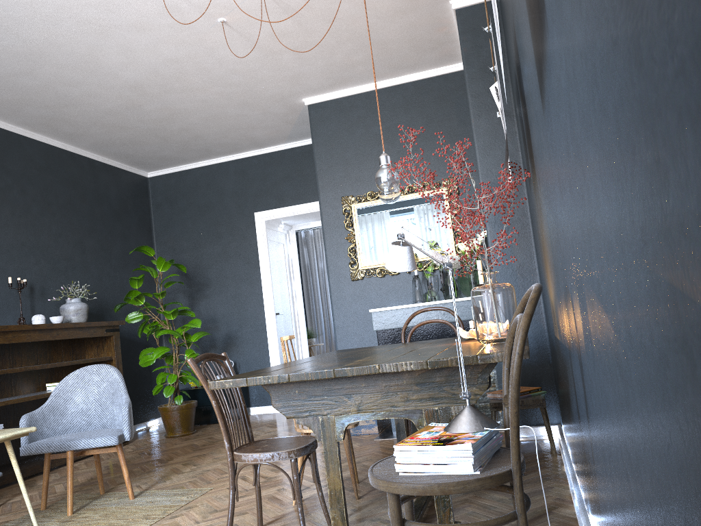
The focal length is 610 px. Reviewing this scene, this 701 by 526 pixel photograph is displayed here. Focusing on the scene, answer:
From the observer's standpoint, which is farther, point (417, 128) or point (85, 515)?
point (417, 128)

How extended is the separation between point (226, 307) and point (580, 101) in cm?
641

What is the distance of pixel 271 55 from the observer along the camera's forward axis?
4.70 meters

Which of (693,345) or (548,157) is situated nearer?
(693,345)

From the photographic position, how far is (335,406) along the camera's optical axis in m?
2.23

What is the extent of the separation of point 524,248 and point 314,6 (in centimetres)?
213

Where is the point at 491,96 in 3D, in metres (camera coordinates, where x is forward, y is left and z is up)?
(4.12, -0.95, 1.19)

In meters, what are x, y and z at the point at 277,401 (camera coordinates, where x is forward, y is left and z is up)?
(2.30, 0.28, -0.49)

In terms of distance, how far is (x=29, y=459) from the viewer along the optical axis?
4997 mm

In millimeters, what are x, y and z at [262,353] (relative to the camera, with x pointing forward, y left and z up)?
(6894, 999, -920)

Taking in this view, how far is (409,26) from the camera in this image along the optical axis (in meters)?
4.49

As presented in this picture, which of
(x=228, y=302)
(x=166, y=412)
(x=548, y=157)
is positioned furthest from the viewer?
(x=228, y=302)

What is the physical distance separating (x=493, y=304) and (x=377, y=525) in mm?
1081

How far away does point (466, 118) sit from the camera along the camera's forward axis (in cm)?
525

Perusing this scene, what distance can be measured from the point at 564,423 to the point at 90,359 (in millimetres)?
4086

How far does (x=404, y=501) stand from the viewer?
1805 millimetres

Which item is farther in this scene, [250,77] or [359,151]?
[359,151]

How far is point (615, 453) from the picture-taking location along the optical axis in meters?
1.13

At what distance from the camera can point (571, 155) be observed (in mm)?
1148

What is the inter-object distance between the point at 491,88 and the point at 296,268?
4782 millimetres

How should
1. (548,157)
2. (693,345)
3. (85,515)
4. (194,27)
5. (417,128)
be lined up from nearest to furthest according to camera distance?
1. (693,345)
2. (548,157)
3. (85,515)
4. (194,27)
5. (417,128)

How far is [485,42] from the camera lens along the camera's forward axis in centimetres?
414

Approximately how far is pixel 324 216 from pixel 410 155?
3.10 ft
